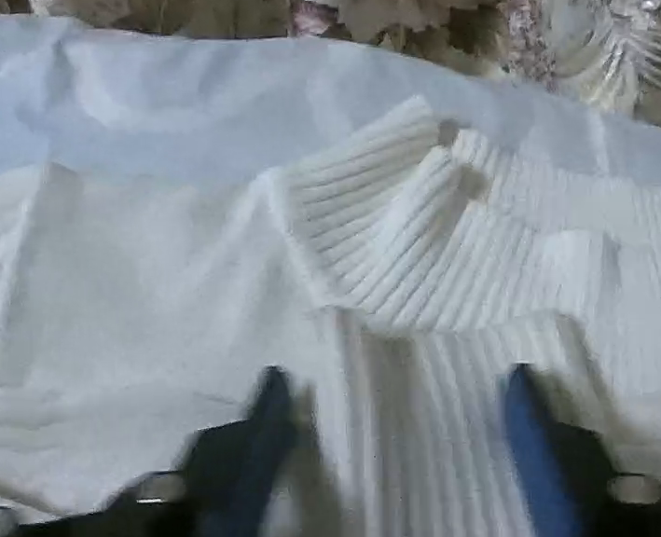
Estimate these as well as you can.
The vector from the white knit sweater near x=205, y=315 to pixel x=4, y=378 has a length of 5.6 centimeters.
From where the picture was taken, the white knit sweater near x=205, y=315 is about 13.9 centimeters away.
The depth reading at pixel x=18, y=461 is 11.7 centimeters.
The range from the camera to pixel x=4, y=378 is 12.7 centimeters.
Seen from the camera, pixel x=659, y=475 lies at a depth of 11.5 centimeters.
